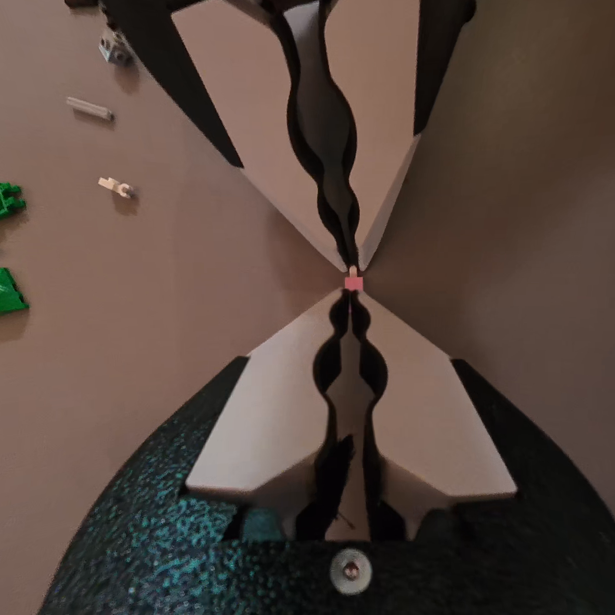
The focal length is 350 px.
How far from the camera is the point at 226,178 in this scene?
183 millimetres

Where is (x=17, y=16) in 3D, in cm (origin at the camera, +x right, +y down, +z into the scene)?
(-14.7, -14.9, 21.0)

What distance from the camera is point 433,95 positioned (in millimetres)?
103

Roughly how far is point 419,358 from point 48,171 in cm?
21.6

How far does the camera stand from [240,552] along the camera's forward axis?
5.1 centimetres

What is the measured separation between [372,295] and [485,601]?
13.1 cm

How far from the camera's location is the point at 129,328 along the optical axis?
0.632 ft

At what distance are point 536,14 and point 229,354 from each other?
20.8cm

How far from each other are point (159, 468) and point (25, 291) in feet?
0.61

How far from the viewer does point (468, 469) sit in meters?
0.06

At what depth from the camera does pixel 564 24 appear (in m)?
0.15

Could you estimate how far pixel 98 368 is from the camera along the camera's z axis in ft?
0.64

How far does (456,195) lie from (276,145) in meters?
0.09

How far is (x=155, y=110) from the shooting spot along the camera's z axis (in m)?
0.19

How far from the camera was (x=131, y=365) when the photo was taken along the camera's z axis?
0.19 meters

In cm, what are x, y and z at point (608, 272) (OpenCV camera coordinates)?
(13.2, -1.5, 14.0)

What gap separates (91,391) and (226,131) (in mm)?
156

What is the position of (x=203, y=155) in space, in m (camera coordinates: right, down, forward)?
(-0.050, -0.074, 0.186)
